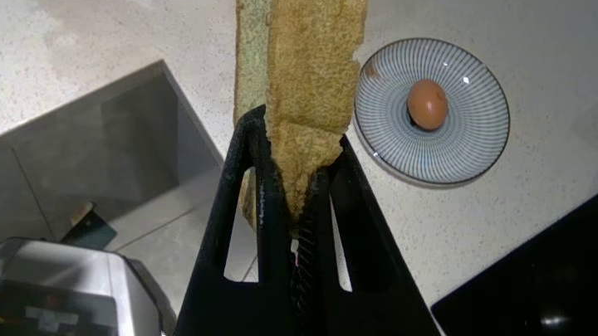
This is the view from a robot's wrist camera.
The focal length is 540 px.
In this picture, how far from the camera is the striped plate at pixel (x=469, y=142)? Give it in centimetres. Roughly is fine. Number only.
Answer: 65
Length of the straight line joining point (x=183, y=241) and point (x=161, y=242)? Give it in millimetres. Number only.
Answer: 60
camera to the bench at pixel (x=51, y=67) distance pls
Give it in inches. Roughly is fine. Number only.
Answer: 23
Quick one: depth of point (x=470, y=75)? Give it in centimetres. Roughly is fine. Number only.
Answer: 66
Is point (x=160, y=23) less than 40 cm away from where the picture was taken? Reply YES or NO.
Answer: NO
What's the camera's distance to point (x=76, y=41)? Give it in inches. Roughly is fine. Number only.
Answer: 24
